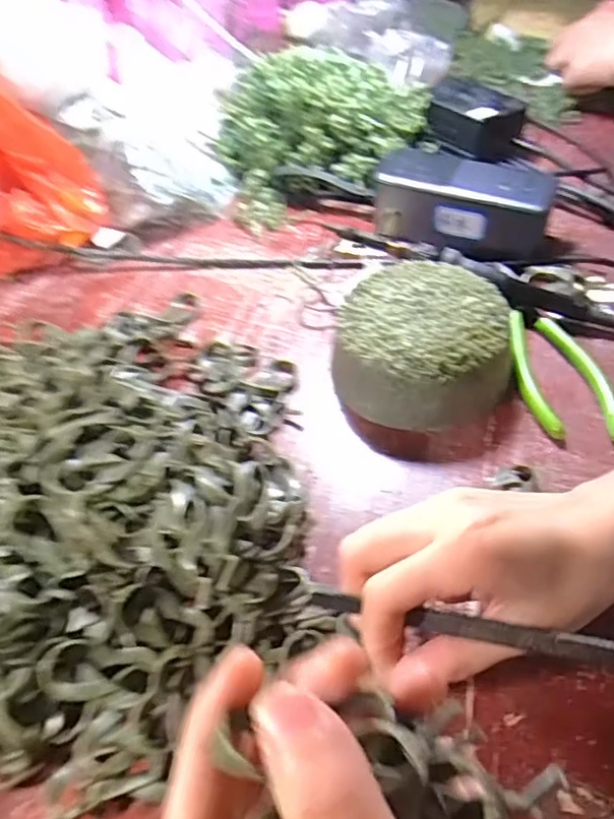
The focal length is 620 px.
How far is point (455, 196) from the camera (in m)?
0.443
